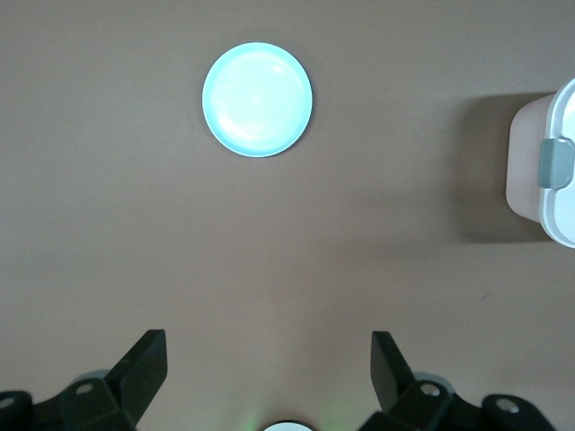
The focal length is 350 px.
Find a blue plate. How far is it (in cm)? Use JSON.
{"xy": [258, 100], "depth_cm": 59.4}
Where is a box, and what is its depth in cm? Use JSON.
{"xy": [544, 171], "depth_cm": 46.0}
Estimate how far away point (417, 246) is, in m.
0.64
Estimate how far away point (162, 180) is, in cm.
63.2
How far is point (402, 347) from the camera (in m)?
0.67
